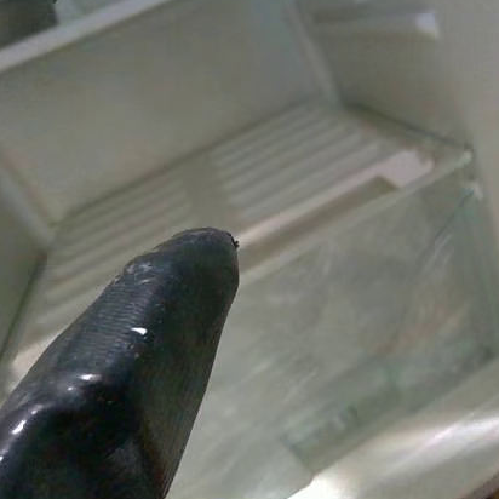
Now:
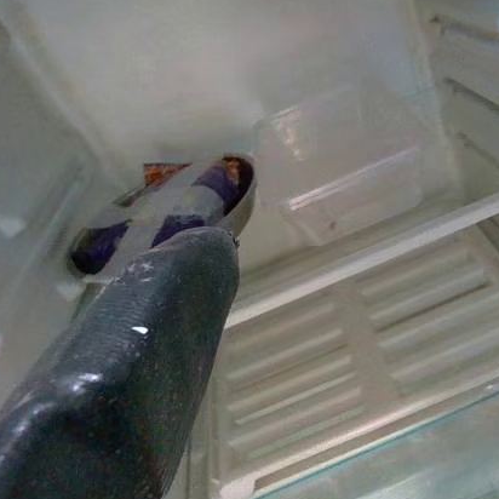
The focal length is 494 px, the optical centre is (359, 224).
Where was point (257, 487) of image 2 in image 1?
hidden
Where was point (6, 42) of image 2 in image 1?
out of view
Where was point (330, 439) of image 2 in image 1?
hidden
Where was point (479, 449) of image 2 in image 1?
[371, 319]
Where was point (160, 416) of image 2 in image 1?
on the gripper
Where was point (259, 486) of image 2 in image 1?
hidden
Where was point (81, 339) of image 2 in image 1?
on the gripper
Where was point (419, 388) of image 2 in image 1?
[270, 213]
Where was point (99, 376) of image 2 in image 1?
on the gripper
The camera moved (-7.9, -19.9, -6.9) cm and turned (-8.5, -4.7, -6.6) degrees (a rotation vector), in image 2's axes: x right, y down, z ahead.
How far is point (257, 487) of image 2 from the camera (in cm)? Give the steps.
Match in image 1: hidden, so can't triangulate
Estimated depth ≈ 39.0 cm
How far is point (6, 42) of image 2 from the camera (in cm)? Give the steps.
Match in image 1: out of view, so can't triangulate
Estimated depth ≈ 40.5 cm
